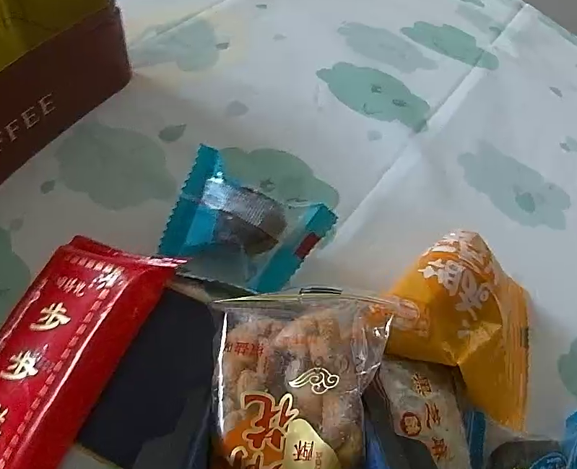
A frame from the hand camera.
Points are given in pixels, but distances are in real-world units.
How far are pixel [453, 425] and pixel [478, 115] from each other? Answer: 186 mm
Using depth, how far is pixel [388, 193] from pixel [284, 130]? Answer: 59 mm
Of the two, pixel [284, 130] and pixel [453, 425], which one is farther back? Answer: pixel [284, 130]
need distance pixel [139, 170] to pixel [22, 149] Answer: 64 mm
What's the depth of pixel [478, 115] in this frame? Answer: 238 mm
